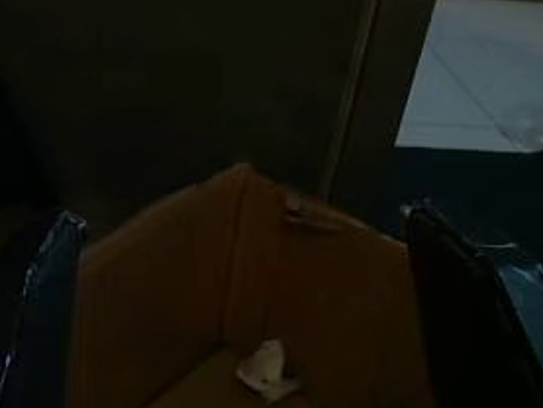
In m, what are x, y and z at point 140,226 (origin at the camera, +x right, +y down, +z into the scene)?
(-0.075, 0.013, 0.461)

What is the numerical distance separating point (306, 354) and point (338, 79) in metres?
0.222

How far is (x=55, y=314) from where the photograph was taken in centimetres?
9.2

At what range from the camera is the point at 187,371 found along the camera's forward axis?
1.917ft

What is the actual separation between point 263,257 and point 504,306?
0.500m

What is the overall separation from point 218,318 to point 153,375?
77mm

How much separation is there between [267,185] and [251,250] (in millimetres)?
53

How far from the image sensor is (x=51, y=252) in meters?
0.096

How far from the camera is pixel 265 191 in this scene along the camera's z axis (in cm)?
56.1

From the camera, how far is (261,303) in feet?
1.966

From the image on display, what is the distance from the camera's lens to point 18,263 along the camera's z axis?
9.0 cm

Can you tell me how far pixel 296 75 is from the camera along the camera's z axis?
65.4 centimetres

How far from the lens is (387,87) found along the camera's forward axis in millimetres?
673

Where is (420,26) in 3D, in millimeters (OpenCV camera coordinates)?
(120, -143, 652)

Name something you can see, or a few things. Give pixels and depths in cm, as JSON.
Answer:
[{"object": "box", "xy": [200, 271], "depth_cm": 54.9}]
